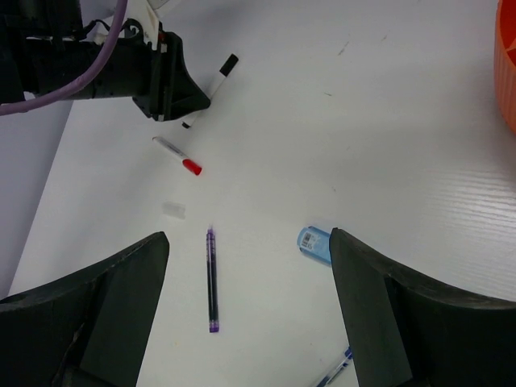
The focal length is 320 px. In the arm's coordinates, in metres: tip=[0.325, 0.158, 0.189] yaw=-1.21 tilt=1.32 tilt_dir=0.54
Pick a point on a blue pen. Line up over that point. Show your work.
Blue pen: pixel (344, 362)
Where the gripper would land: (360, 276)
Gap right in the image ≈ -0.023 m
Gap up in the image ≈ -0.068 m
Image right, in the arm's axes = (cos(yaw), sin(yaw)) = (cos(-1.21), sin(-1.21)) = (0.353, -0.936)
Image up, in the arm's axes = (-sin(yaw), cos(yaw)) = (0.936, 0.353)
Move = gap right × image right + gap up × image up = -0.023 × (0.353, -0.936) + (-0.068) × (0.936, 0.353) = (-0.072, -0.002) m
Target = tip + move = (0.325, 0.158) + (-0.072, -0.002) = (0.253, 0.156) m
Length of the move = √((-0.072)² + (-0.002)²) = 0.072 m
Lined up to begin with (within 0.02 m)? 0.072 ≥ 0.02, so no
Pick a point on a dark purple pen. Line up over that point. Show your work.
Dark purple pen: pixel (210, 237)
Where the gripper would land: (360, 276)
Gap right in the image ≈ -0.169 m
Gap up in the image ≈ 0.059 m
Image right, in the arm's axes = (cos(yaw), sin(yaw)) = (cos(-1.21), sin(-1.21)) = (0.353, -0.936)
Image up, in the arm's axes = (-sin(yaw), cos(yaw)) = (0.936, 0.353)
Move = gap right × image right + gap up × image up = -0.169 × (0.353, -0.936) + 0.059 × (0.936, 0.353) = (-0.004, 0.179) m
Target = tip + move = (0.325, 0.158) + (-0.004, 0.179) = (0.321, 0.337) m
Length of the move = √((-0.004)² + 0.179²) = 0.179 m
Lined up to begin with (within 0.02 m)? 0.179 ≥ 0.02, so no
